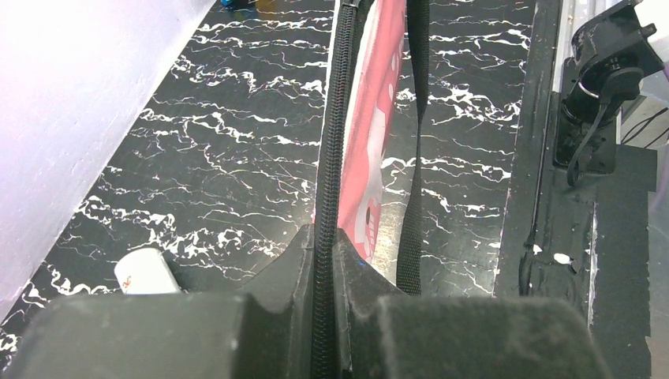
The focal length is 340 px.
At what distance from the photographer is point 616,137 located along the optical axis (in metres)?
0.466

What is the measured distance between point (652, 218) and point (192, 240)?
0.624m

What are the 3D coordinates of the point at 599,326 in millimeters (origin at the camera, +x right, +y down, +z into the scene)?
(301, 147, 374)

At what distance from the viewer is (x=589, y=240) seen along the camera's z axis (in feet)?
1.366

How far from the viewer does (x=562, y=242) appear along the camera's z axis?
424mm

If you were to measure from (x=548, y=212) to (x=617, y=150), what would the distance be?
0.132 m

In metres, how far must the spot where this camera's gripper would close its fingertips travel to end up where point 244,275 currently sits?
0.379

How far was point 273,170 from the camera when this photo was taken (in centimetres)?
56.6

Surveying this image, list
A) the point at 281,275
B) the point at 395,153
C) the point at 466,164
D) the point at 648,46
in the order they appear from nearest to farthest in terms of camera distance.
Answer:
the point at 281,275 < the point at 648,46 < the point at 466,164 < the point at 395,153

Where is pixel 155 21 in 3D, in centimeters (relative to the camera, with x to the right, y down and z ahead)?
(-36.3, -36.0, 71.1)

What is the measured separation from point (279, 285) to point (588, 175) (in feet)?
1.691

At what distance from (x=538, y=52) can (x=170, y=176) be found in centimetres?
66.2

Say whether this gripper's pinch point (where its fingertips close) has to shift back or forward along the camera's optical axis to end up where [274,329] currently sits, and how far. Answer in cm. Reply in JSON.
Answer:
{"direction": "back", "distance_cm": 10.4}

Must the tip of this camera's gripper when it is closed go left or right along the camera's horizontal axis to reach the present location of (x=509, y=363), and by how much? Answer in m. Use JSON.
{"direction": "right", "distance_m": 0.018}

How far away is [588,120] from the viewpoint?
0.464 meters

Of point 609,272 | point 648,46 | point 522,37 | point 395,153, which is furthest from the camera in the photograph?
point 522,37

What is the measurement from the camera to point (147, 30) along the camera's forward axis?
2.285 ft

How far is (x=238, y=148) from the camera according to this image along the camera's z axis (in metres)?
0.604

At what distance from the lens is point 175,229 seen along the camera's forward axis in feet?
1.829

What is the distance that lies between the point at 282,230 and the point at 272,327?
0.475 m

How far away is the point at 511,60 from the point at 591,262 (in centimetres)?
34.0

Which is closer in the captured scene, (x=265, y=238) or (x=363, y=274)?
(x=363, y=274)

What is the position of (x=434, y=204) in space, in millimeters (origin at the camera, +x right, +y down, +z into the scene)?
(149, 16, 479)

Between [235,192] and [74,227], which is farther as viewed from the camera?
[74,227]

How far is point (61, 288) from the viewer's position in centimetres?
55.5

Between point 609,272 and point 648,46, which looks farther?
point 609,272

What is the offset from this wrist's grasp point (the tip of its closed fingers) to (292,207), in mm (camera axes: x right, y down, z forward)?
(-53, 4, 378)
